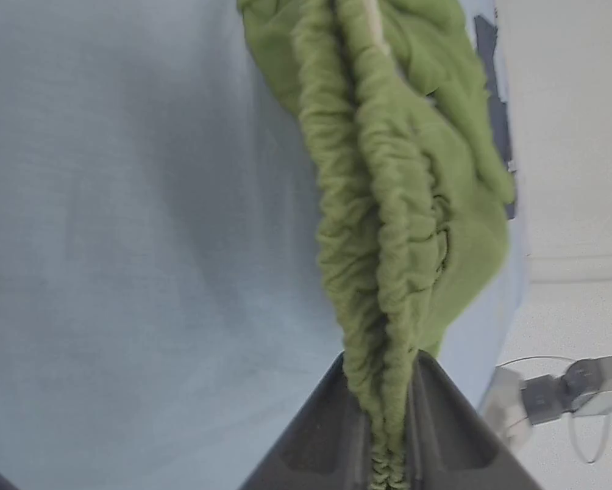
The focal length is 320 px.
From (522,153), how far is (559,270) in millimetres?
386

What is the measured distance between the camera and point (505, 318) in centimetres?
58.0

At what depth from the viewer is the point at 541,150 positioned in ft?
2.47

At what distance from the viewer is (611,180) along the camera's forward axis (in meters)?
0.62

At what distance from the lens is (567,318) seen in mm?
720

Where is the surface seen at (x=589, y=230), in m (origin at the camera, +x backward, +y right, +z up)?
(-0.683, 0.807, 0.009)

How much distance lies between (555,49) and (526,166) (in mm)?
408

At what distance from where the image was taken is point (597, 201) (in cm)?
65.7

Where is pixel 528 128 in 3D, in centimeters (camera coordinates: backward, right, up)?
(-77.1, 67.7, 34.7)

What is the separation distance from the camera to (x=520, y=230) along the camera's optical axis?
80.0 centimetres

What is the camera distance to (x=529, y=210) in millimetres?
802

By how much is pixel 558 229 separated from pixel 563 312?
25.2 centimetres

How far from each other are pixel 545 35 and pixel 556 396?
104.2 centimetres

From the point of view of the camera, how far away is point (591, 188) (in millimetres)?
665

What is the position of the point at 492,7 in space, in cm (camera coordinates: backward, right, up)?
(-67.9, 54.3, 72.4)

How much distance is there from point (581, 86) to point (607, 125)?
14.8cm

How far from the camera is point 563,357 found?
735 millimetres

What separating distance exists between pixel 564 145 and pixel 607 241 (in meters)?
0.32
